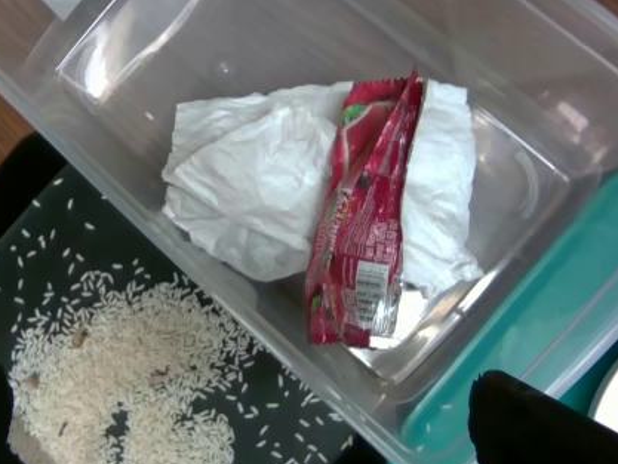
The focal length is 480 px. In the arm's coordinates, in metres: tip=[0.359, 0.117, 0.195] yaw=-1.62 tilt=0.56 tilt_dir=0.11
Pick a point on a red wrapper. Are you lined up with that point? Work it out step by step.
Red wrapper: pixel (354, 267)
Spot straight below the gripper: (264, 326)
Error right in the picture ~ 0.043 m
Error up in the picture ~ 0.024 m
Picture right, in the arm's axes = (cos(yaw), sin(yaw)) = (cos(-1.62), sin(-1.62)) = (-0.049, -0.999)
Picture up, in the arm's axes = (-sin(yaw), cos(yaw)) = (0.999, -0.049)
Move = error right * picture right + error up * picture up = 0.043 * (-0.049, -0.999) + 0.024 * (0.999, -0.049) = (0.022, -0.044) m
New position = tip + move = (0.359, 0.117) + (0.022, -0.044) = (0.381, 0.073) m
Distance to move = sqrt(0.022**2 + (-0.044)**2) = 0.049 m
Lined up (within 0.02 m)? 0.049 >= 0.02, so no
